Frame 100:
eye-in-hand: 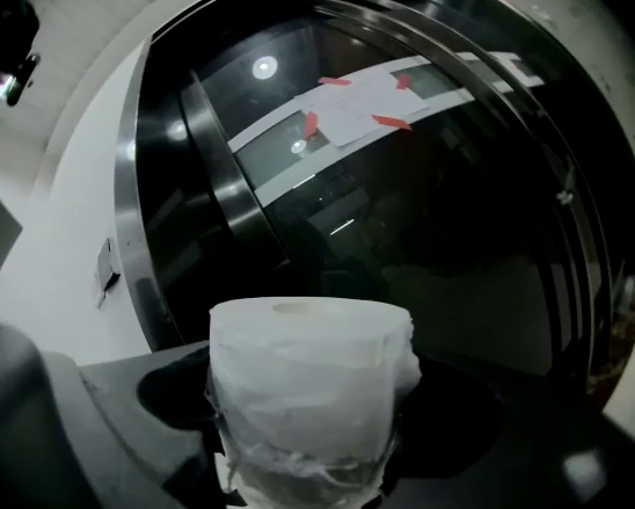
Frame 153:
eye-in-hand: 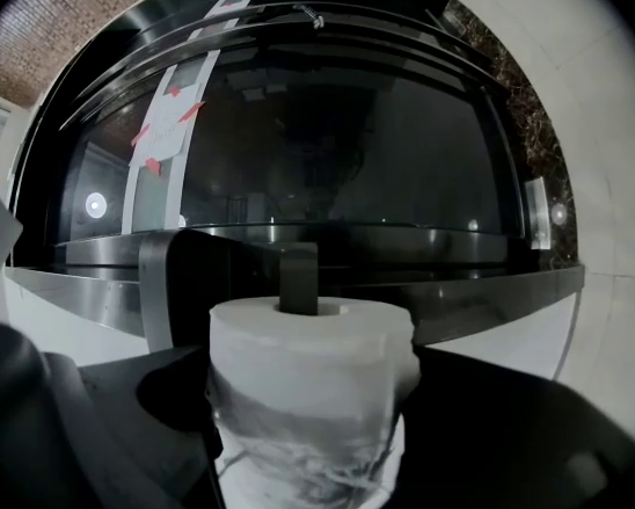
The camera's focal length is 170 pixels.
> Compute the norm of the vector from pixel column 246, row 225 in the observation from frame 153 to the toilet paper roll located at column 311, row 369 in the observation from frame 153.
38.7 centimeters
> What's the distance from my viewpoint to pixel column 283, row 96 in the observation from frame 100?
40.5 centimeters
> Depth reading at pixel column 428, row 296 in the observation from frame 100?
32.9 centimeters
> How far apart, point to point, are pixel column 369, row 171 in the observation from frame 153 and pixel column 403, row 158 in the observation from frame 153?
10.8 centimeters
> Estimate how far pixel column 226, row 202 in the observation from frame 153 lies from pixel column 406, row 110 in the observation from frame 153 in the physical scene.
56.3 centimeters
